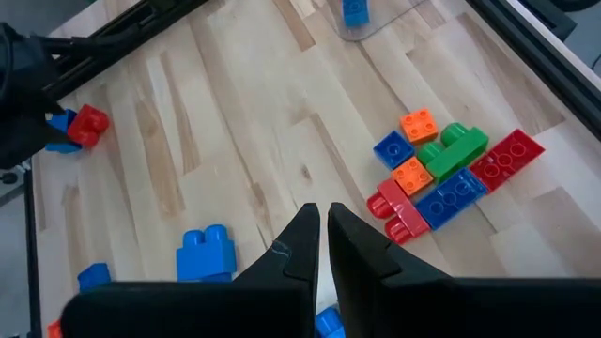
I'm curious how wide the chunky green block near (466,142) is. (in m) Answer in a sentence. For the chunky green block near (466,142), the width is 0.041m.
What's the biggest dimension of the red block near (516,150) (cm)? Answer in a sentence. Judging from the image, the red block near (516,150) is about 6.3cm long.
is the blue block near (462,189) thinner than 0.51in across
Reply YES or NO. NO
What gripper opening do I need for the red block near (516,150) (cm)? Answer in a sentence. From the image, the width of the red block near (516,150) is estimated at 3.1cm.
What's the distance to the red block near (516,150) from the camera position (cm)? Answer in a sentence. Seen from the camera, the red block near (516,150) lies at a depth of 29.8cm.
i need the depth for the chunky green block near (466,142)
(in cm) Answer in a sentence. From where the picture was taken, the chunky green block near (466,142) is about 30.2cm away.
